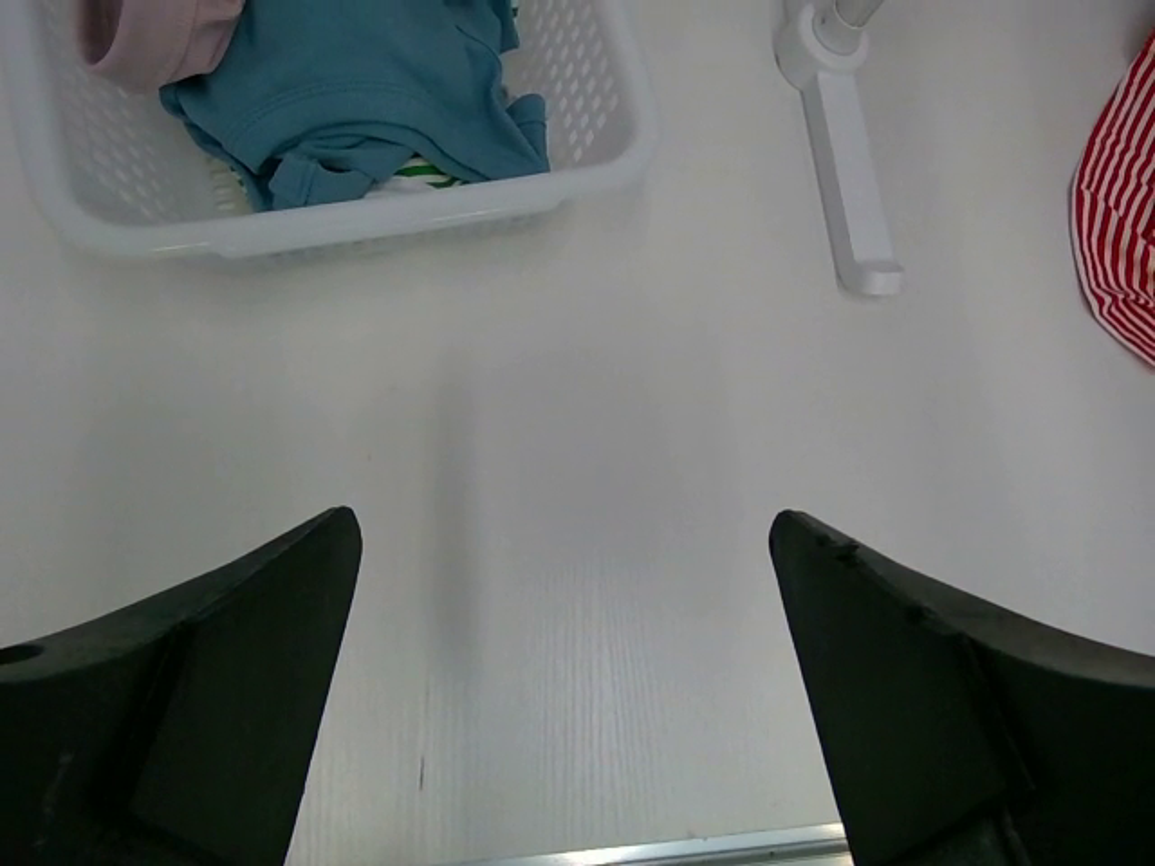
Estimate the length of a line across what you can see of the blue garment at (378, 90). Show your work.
Real span ≈ 16.2 cm
Endpoints: (176, 115), (500, 75)
Span in pixels = √((500 - 176)² + (115 - 75)²) = 326 px
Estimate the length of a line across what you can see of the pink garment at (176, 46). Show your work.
Real span ≈ 6.0 cm
Endpoints: (80, 46), (228, 46)
Span in pixels = 228 - 80 = 148 px
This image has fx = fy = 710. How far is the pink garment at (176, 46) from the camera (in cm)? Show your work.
Depth = focal length × real span / span in pixels = 710 × 6.0 / 148 = 28.8 cm
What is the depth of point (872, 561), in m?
0.112
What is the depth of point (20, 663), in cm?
7.0
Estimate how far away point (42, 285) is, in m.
0.350
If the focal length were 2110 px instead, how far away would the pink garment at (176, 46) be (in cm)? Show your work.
Depth = focal length × real span / span in pixels = 2110 × 6.0 / 148 = 85.5 cm
